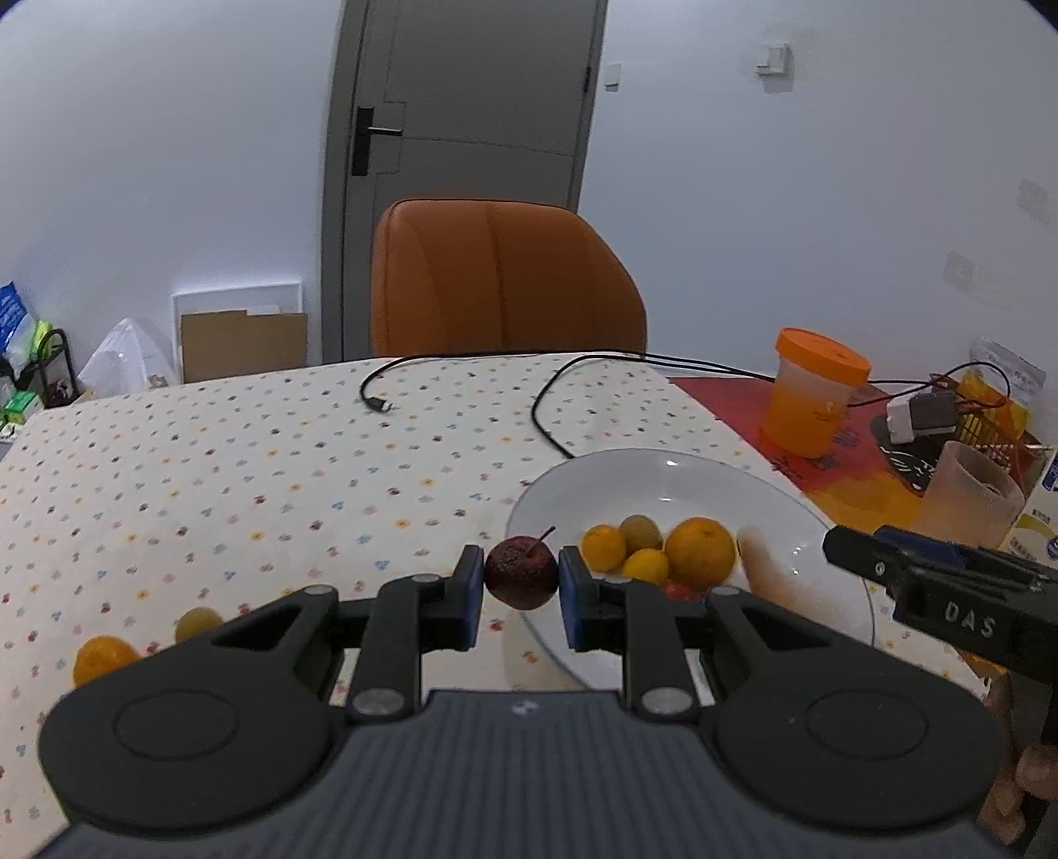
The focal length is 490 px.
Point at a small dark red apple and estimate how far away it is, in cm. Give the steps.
Position in the image: (520, 571)
Endpoints: (521, 535), (521, 610)
Apparent span = 610 - 535 = 75 px
True span ≈ 2.2 cm
Depth = focal length · true span / apparent span = 490 · 2.2 / 75 = 14.4 cm
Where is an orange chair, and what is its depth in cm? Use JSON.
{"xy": [502, 278], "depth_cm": 68.2}
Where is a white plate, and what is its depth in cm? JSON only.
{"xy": [674, 482], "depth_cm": 31.0}
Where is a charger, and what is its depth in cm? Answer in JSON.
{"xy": [919, 412], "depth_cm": 46.5}
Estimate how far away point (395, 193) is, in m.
1.403
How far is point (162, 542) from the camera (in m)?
0.233
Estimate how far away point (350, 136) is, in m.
1.246
